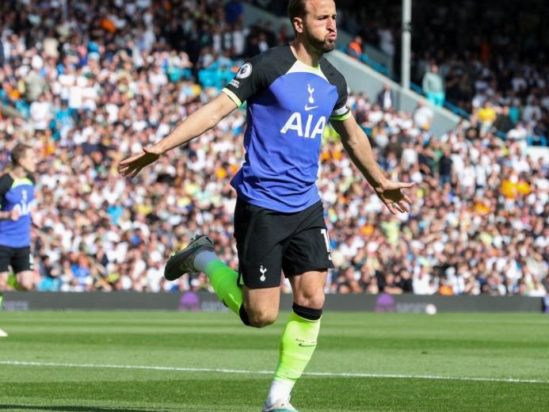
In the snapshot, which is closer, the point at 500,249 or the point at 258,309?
the point at 258,309

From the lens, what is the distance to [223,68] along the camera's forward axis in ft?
116

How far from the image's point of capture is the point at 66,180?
30589mm

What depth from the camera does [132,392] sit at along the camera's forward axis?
10.2m

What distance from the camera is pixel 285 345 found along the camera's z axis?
27.9ft

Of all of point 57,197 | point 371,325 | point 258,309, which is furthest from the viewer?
point 57,197

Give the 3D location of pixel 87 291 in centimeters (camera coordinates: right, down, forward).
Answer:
(-385, 176, 2939)

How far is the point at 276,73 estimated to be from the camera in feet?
27.5

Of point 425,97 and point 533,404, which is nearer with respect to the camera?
point 533,404

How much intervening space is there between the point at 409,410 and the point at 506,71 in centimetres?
3247

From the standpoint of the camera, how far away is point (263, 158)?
27.5ft

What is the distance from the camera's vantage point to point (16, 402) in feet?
30.6

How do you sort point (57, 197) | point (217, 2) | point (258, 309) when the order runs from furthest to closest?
point (217, 2) → point (57, 197) → point (258, 309)

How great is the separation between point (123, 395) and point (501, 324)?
15959 mm

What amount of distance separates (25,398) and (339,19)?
31911 mm

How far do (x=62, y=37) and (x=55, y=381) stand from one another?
23833 millimetres

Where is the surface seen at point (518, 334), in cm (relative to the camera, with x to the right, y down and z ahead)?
(358, 189, 2075)

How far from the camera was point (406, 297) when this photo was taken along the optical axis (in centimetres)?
3177

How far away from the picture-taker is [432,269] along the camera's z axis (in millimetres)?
32798

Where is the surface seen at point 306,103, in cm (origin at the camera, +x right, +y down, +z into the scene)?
(19, -61, 843)

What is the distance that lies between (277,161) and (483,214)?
26453 millimetres

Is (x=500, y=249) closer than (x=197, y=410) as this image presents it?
No

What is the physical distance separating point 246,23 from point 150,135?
7894mm
